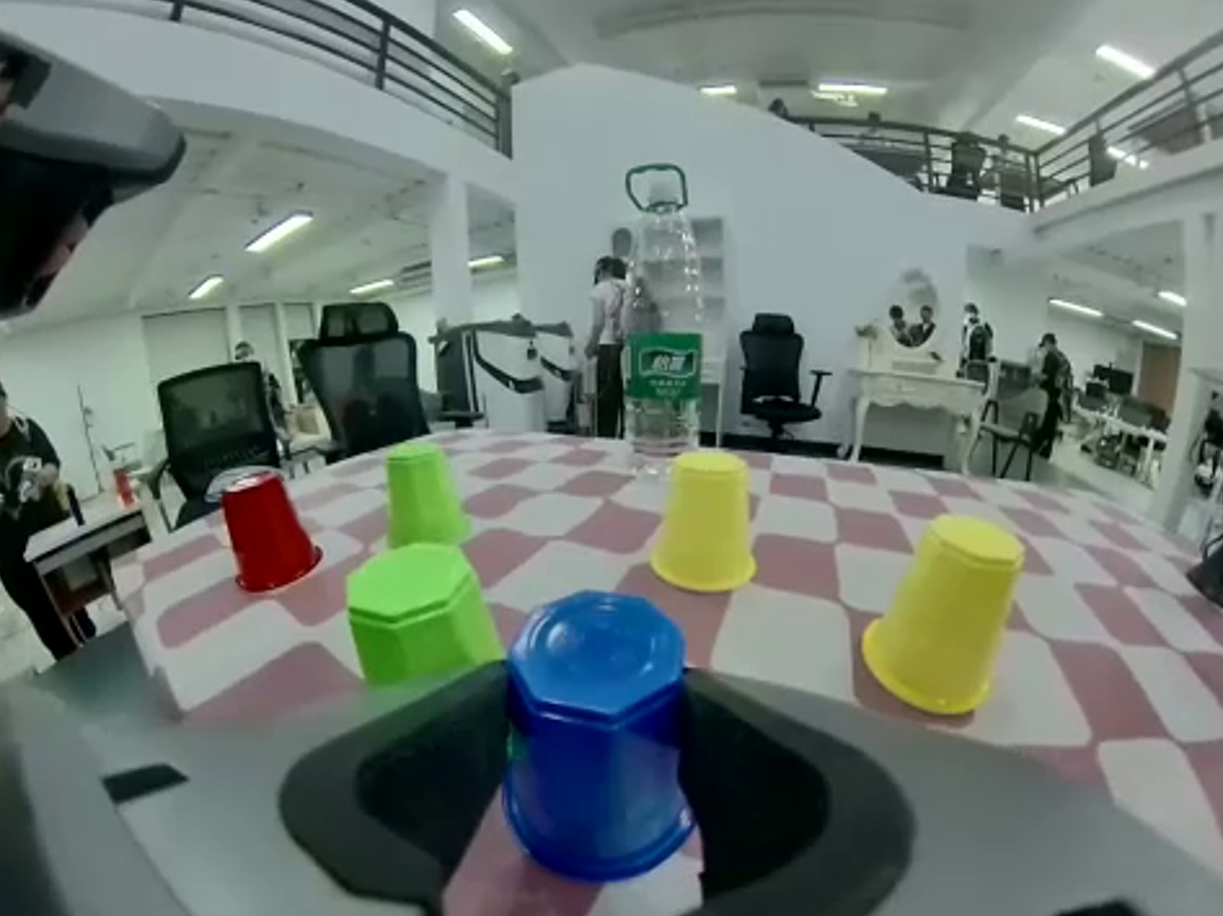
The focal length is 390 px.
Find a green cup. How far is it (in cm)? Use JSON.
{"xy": [425, 511], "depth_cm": 29.0}
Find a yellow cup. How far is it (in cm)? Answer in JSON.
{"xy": [699, 552], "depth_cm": 24.1}
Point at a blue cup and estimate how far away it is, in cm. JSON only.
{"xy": [595, 806], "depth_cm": 7.2}
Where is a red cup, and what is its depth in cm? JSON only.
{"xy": [275, 552], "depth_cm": 23.8}
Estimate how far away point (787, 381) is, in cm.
286.3
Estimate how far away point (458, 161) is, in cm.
255.2
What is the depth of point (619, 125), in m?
2.676
